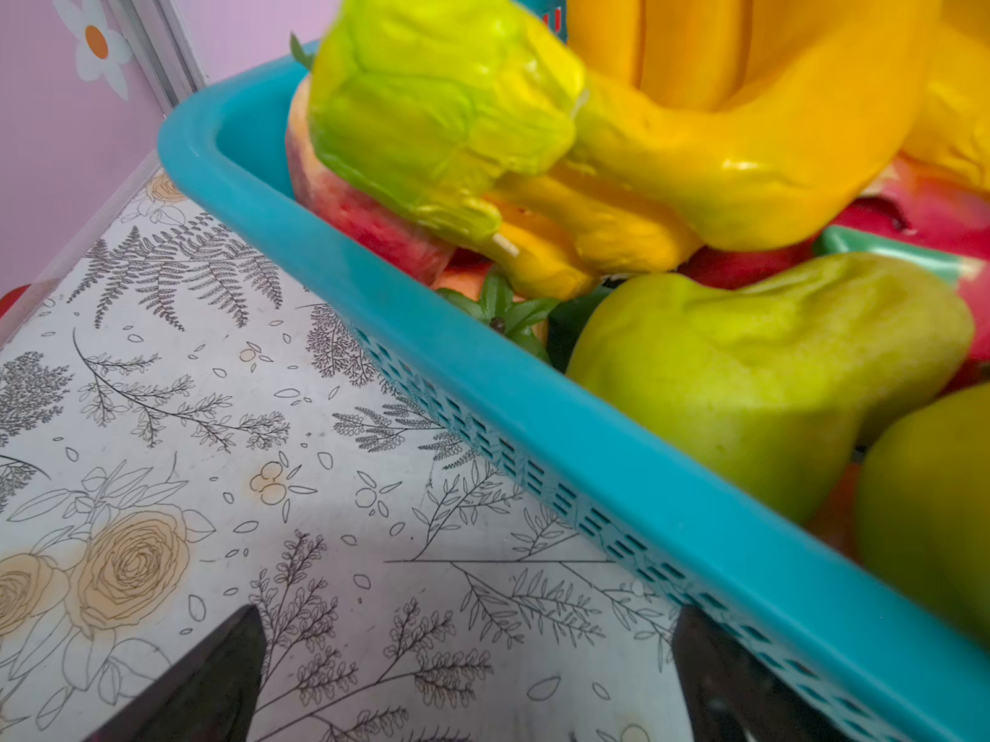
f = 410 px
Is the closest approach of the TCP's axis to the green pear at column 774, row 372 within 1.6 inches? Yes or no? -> no
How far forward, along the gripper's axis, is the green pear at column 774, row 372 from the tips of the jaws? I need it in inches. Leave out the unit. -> 0.8
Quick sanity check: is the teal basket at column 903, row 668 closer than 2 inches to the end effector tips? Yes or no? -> no
